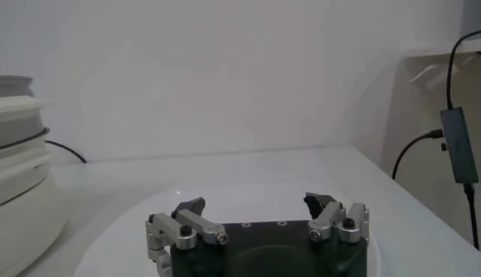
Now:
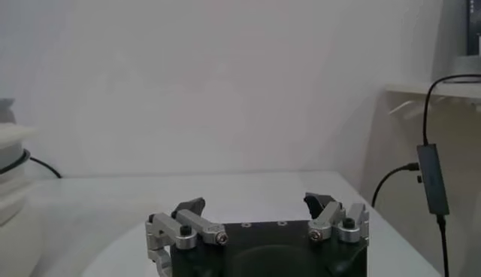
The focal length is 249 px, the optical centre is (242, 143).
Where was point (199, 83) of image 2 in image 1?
[209, 61]
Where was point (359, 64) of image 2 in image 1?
[375, 30]
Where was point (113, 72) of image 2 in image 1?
[125, 56]
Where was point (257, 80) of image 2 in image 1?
[267, 55]
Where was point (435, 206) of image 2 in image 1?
[461, 174]
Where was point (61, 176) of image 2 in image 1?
[86, 161]
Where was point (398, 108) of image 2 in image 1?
[420, 74]
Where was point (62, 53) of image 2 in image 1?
[77, 41]
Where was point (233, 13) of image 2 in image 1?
out of view
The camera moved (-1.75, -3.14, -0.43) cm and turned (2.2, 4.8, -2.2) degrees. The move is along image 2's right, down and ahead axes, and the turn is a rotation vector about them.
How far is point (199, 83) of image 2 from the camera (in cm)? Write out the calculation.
Same point in image 1: (209, 61)
Lens distortion: small
Without the rotation = (209, 61) rotated by (-2.2, -4.8, 2.2) degrees = (191, 69)
Shift in y = 69 − 83 = -14 px
Pixels from centre = 69 − 143 = -74 px
Depth = (focal length × move down − pixels from centre × move ahead) ÷ shift = (249 × (-3.14) − (-74) × (-0.43)) ÷ (-14) = (-781.86 − 31.82) ÷ (-14) = -813.68 ÷ (-14) = 58.1 cm
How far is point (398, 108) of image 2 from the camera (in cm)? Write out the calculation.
Same point in image 1: (420, 74)
Lens distortion: small
Without the rotation = (420, 74) rotated by (-2.2, -4.8, 2.2) degrees = (391, 94)
Shift in y = 94 − 108 = -14 px
Pixels from centre = 94 − 143 = -49 px
Depth = (focal length × move down − pixels from centre × move ahead) ÷ shift = (249 × (-3.14) − (-49) × (-0.43)) ÷ (-14) = (-781.86 − 21.07) ÷ (-14) = -802.93 ÷ (-14) = 57.4 cm
